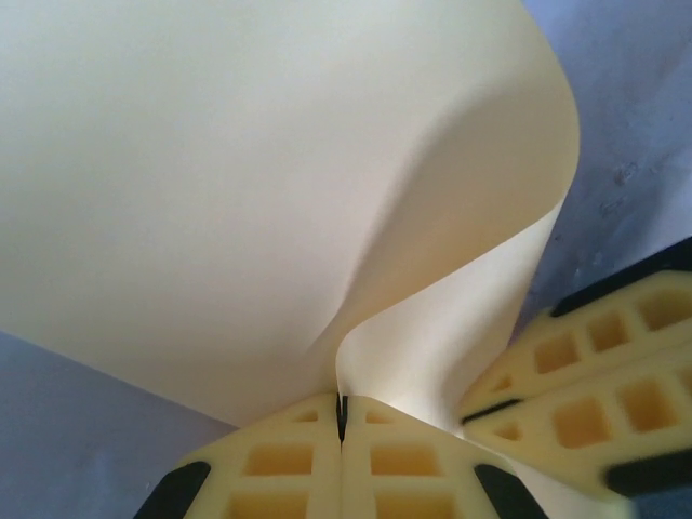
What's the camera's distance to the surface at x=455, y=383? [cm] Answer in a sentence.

Its depth is about 10.5 cm.

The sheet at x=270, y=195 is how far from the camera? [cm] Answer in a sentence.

The depth is 7.4 cm.

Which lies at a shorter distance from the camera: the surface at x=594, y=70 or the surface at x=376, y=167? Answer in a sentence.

It looks like the surface at x=376, y=167 is nearer.

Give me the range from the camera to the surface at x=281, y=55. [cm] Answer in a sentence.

The surface at x=281, y=55 sits about 6.9 cm away.

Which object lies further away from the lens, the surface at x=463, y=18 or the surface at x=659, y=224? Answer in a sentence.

The surface at x=659, y=224 is farther.

